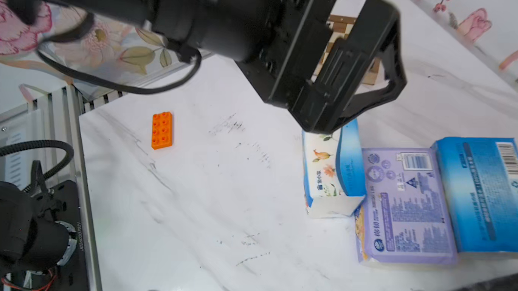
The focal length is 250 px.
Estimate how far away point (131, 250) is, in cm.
37.0
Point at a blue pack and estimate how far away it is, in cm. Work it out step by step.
Location: (497, 217)
Endpoints: (478, 138), (507, 252)
Span in the image = sqrt((507 - 478)^2 + (252 - 138)^2) = 118 px
Physical span ≈ 12.9 cm
Distance = focal length * physical span / span in the image = 250 * 12.9 / 118 = 27.3 cm
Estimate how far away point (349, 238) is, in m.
0.351
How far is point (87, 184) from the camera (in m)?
0.422
